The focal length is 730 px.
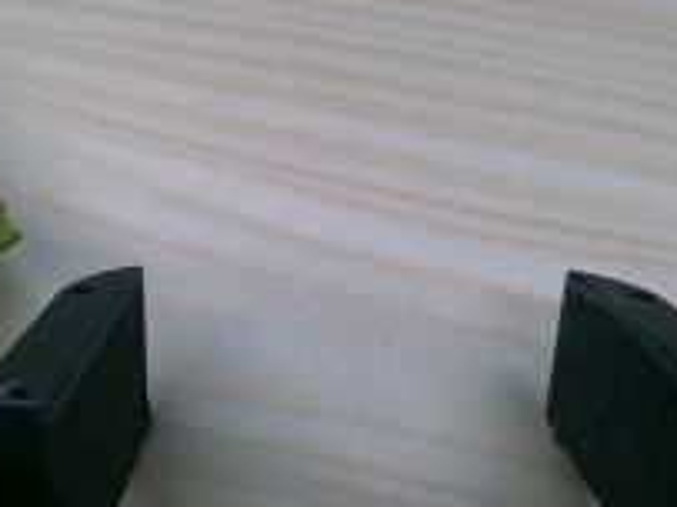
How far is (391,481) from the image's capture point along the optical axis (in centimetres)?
10.2

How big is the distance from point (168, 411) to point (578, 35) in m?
0.11

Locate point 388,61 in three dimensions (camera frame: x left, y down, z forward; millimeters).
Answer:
(-10, -38, 147)

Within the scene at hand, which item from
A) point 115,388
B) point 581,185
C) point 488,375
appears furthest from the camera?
point 581,185

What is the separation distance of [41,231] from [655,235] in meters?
0.10

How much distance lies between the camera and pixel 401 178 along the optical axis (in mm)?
131

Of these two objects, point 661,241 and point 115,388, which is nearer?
point 115,388

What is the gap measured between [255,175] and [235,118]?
14mm

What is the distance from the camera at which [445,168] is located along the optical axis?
5.24 inches

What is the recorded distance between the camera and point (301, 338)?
11.3 cm

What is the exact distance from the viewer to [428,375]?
0.11m

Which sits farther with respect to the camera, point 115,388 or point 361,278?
point 361,278

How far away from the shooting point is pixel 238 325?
0.372 feet

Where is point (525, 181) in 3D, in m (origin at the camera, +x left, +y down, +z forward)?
(-0.033, -0.013, 0.133)

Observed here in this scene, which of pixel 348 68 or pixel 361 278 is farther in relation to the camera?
pixel 348 68

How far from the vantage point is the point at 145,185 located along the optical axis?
12.7cm

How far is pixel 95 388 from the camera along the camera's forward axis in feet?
0.22

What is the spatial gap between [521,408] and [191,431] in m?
0.05

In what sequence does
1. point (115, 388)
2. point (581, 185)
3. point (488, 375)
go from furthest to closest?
point (581, 185) → point (488, 375) → point (115, 388)

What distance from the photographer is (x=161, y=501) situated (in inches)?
3.86

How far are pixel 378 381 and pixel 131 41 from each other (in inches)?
3.41

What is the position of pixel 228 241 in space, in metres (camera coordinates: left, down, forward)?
(0.019, -0.002, 0.122)

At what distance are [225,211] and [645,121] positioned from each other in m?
0.08
